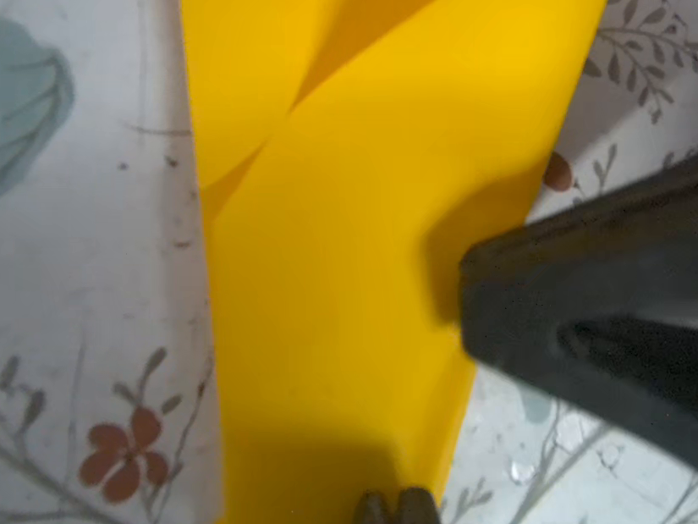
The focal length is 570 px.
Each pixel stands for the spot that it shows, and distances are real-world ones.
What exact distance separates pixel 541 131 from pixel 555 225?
0.065 ft

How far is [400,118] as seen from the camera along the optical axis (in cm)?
9.0

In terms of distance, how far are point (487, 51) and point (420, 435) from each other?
6.2 cm

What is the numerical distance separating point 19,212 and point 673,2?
4.69 inches

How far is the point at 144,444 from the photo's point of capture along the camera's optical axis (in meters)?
0.092

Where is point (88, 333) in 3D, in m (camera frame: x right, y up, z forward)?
(-0.037, -0.009, 0.087)

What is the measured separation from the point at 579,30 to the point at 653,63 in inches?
0.79

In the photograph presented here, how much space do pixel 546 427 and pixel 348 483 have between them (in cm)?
4.0

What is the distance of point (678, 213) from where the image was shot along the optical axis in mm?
73

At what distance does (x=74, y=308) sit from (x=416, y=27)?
0.064 metres

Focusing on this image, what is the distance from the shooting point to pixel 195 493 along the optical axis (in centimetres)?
9.5

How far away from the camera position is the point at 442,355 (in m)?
0.099

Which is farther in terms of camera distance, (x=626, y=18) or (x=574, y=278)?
(x=626, y=18)

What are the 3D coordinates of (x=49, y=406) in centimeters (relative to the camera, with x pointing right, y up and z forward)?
(-4.2, -1.9, 8.7)

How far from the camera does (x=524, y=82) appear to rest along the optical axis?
9.4 cm

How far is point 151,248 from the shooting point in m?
0.087

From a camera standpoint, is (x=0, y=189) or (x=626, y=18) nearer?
(x=0, y=189)

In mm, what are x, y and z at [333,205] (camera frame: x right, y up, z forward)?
(-2, 9, 90)

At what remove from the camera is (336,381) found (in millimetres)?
94

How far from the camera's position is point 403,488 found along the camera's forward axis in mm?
101
